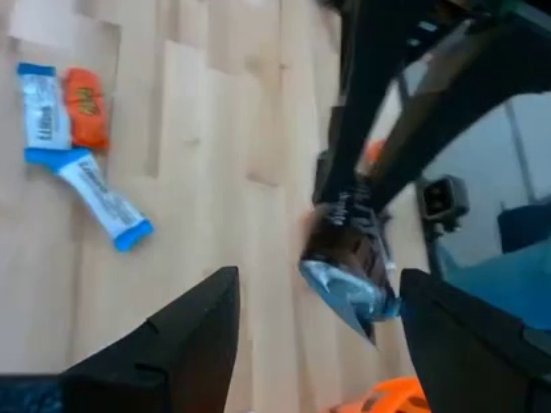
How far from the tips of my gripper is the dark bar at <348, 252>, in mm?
~11 millimetres
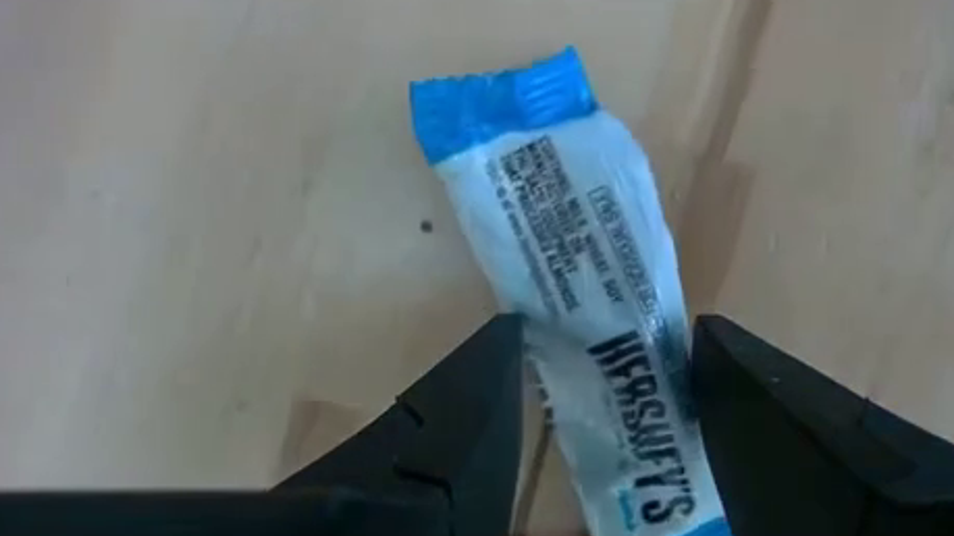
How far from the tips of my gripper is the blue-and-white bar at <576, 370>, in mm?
~9 millimetres
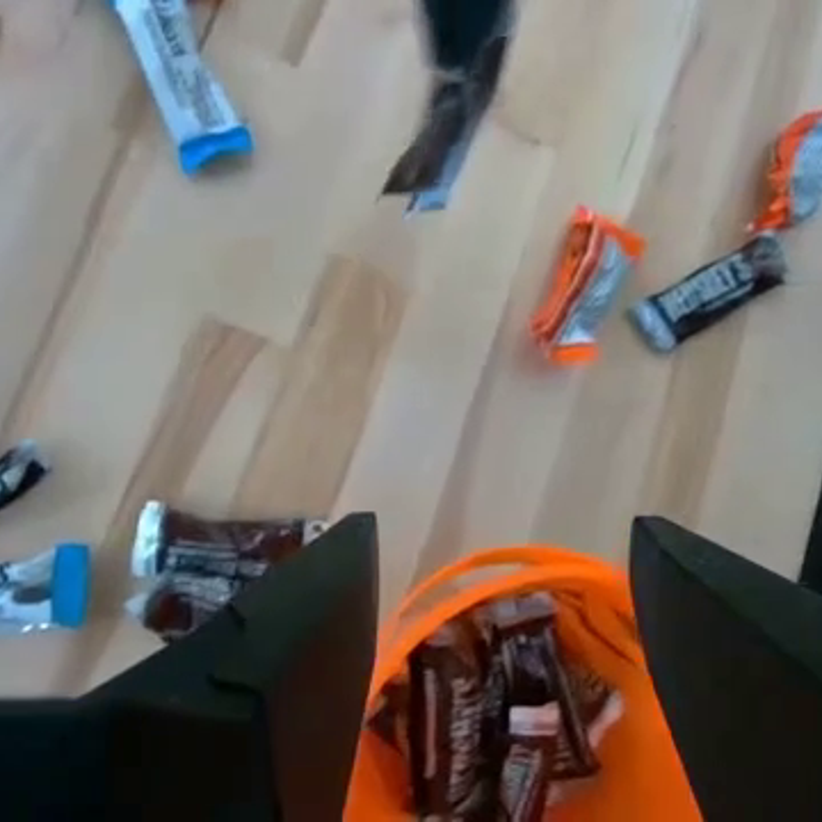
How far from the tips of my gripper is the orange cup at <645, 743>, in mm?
~233 millimetres
